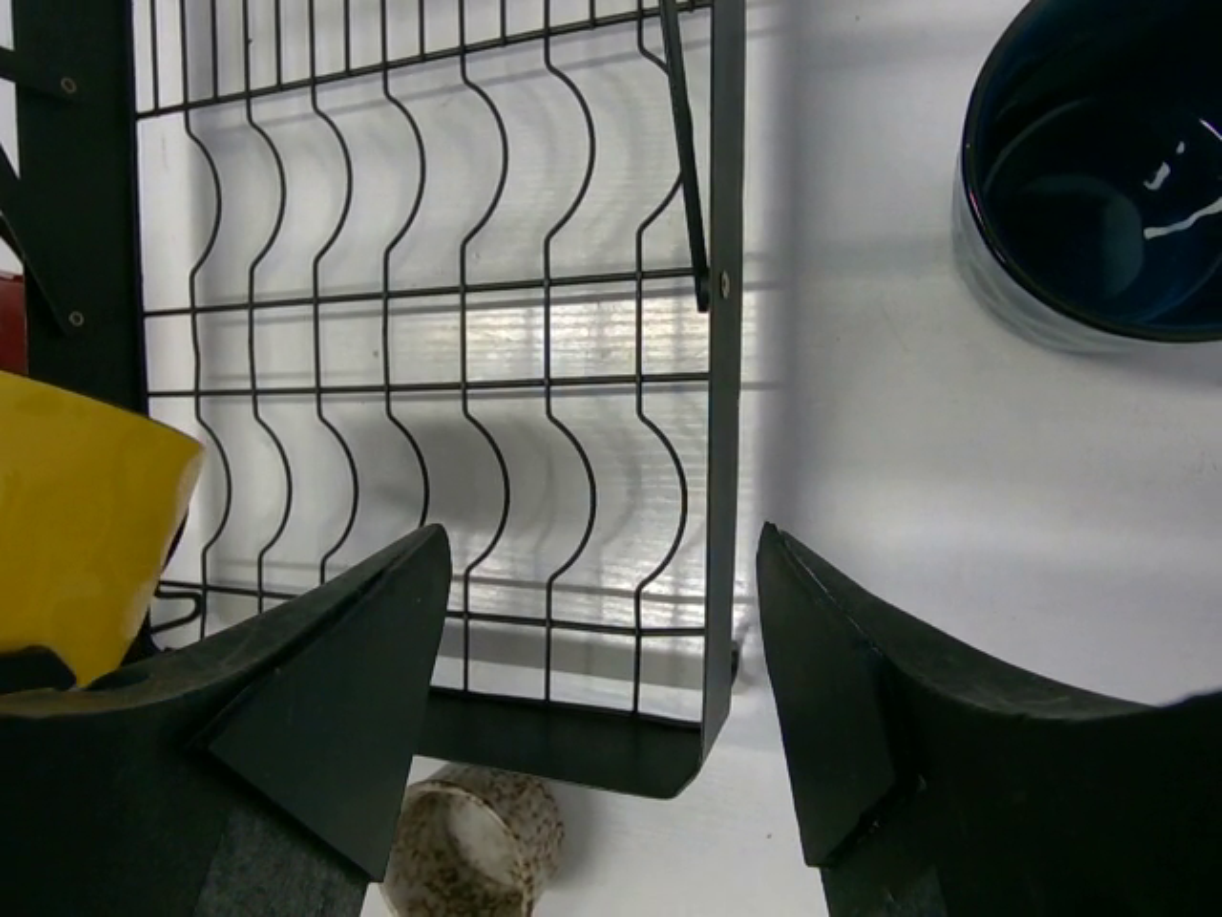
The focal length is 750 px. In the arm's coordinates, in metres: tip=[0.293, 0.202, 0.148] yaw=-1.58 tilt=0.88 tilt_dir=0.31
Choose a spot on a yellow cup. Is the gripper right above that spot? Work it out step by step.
Yellow cup: at (100, 478)
Spot straight below the gripper: (748, 488)
Offset right in the image ≈ -0.137 m
Offset up in the image ≈ 0.010 m
Image right, in the arm's axes = (cos(yaw), sin(yaw)) = (cos(-1.58), sin(-1.58)) = (-0.009, -1.000)
Image up, in the arm's axes = (-sin(yaw), cos(yaw)) = (1.000, -0.009)
Move = offset right × image right + offset up × image up = -0.137 × (-0.009, -1.000) + 0.010 × (1.000, -0.009) = (0.011, 0.137) m
New position = tip + move = (0.293, 0.202) + (0.011, 0.137) = (0.304, 0.339) m
Distance to move = √(0.011² + 0.137²) = 0.137 m
Lined up (within 0.02 m)? 0.137 ≥ 0.02, so no
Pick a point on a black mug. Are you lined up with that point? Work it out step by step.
Black mug: at (1089, 190)
Spot straight below the gripper: (748, 488)
Offset right in the image ≈ 0.107 m
Offset up in the image ≈ 0.098 m
Image right, in the arm's axes = (cos(yaw), sin(yaw)) = (cos(-1.58), sin(-1.58)) = (-0.009, -1.000)
Image up, in the arm's axes = (-sin(yaw), cos(yaw)) = (1.000, -0.009)
Move = offset right × image right + offset up × image up = 0.107 × (-0.009, -1.000) + 0.098 × (1.000, -0.009) = (0.097, -0.108) m
New position = tip + move = (0.293, 0.202) + (0.097, -0.108) = (0.390, 0.094) m
Distance to move = √(0.097² + (-0.108)²) = 0.145 m
Lined up (within 0.02 m)? 0.145 ≥ 0.02, so no
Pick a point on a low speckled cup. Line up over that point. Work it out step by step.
Low speckled cup: at (443, 858)
Spot straight below the gripper: (748, 488)
Offset right in the image ≈ -0.129 m
Offset up in the image ≈ -0.166 m
Image right, in the arm's axes = (cos(yaw), sin(yaw)) = (cos(-1.58), sin(-1.58)) = (-0.009, -1.000)
Image up, in the arm's axes = (-sin(yaw), cos(yaw)) = (1.000, -0.009)
Move = offset right × image right + offset up × image up = -0.129 × (-0.009, -1.000) + (-0.166) × (1.000, -0.009) = (-0.165, 0.130) m
New position = tip + move = (0.293, 0.202) + (-0.165, 0.130) = (0.128, 0.332) m
Distance to move = √((-0.165)² + 0.130²) = 0.210 m
Lined up to begin with (within 0.02 m)? 0.210 ≥ 0.02, so no
